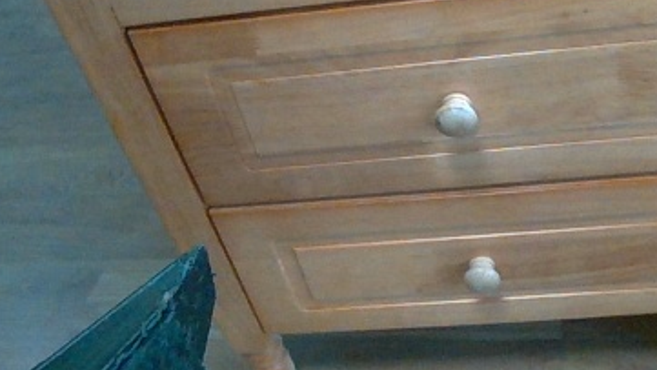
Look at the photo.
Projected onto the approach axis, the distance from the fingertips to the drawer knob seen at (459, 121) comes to 29.5 cm.
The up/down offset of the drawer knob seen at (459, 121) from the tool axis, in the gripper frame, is 15.8 cm down.
